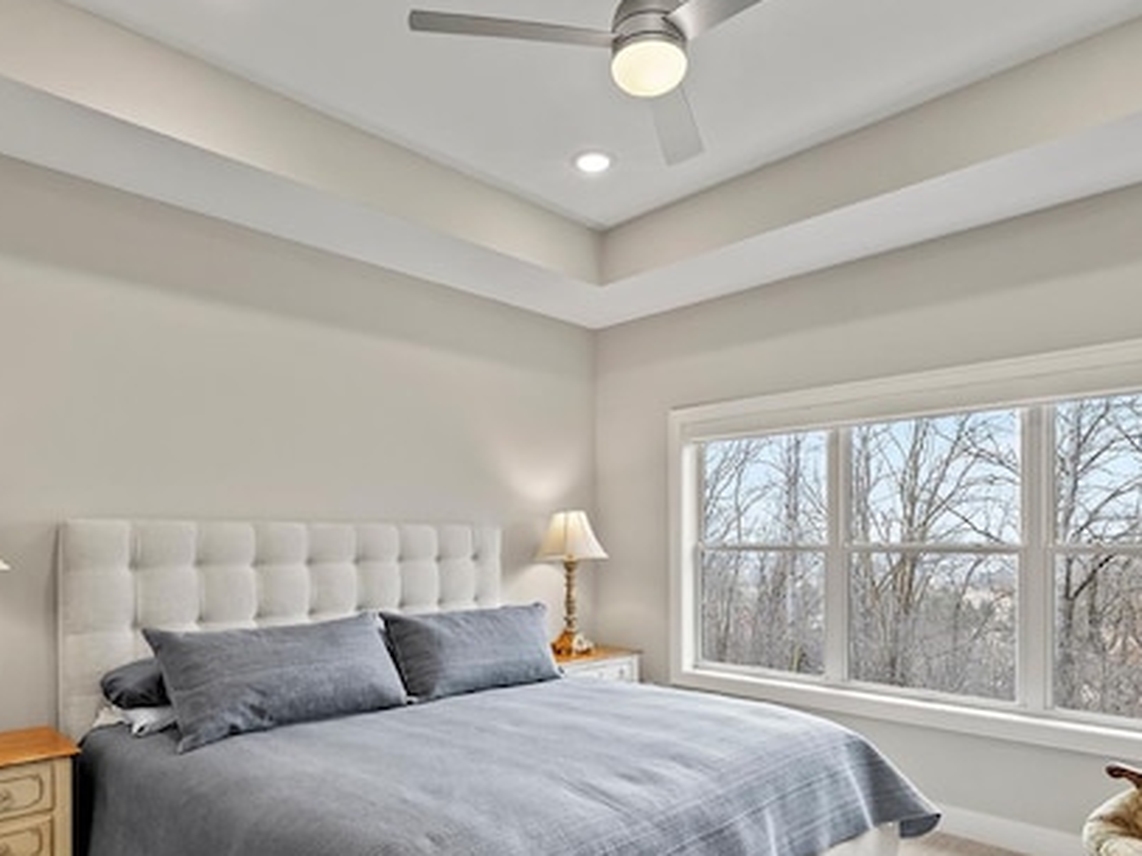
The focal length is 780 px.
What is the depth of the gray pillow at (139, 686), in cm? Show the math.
Edge pixels: (99, 683), (165, 683)
True size ~ 23.3 cm
Size in pixels = 165 - 99 = 66 px
Depth = focal length * true size / size in pixels = 780 * 23.3 / 66 = 275.4 cm
